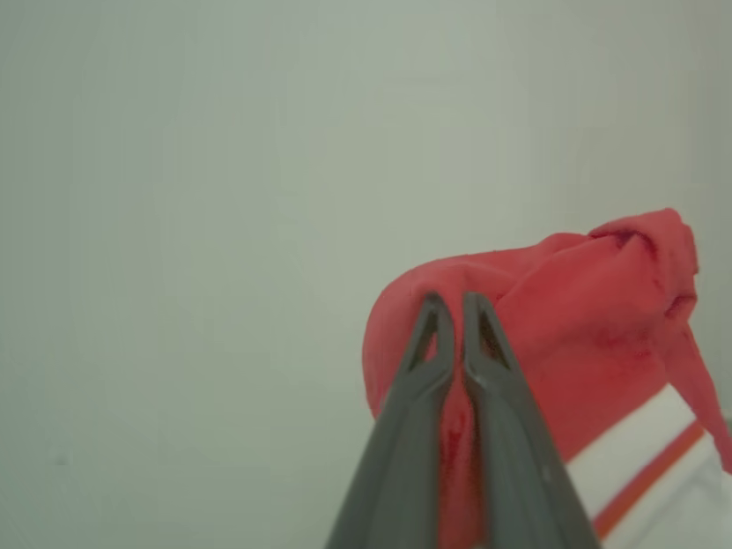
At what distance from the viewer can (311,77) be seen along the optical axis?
397 millimetres

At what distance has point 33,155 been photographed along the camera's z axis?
328mm

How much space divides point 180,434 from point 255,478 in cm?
8.0

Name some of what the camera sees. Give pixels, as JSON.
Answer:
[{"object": "garment", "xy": [581, 328]}]

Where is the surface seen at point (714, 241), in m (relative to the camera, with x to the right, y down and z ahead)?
(0.679, -0.065, 0.736)

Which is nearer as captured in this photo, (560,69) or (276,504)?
(276,504)

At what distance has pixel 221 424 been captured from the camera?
1.301ft

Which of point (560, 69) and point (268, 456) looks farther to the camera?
point (560, 69)

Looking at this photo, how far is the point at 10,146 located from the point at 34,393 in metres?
0.174

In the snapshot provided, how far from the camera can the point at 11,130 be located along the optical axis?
0.321 m

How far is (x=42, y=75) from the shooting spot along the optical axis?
1.058ft

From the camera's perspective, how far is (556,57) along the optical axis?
51.5cm

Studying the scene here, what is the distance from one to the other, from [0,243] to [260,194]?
0.178 m

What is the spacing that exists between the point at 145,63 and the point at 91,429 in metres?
0.281

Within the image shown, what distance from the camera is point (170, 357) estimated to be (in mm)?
375

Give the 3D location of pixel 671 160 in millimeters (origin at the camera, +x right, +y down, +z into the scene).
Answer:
(520, -195, 654)

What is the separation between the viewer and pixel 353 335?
1.451ft

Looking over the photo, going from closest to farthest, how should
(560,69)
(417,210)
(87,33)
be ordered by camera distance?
(87,33)
(417,210)
(560,69)
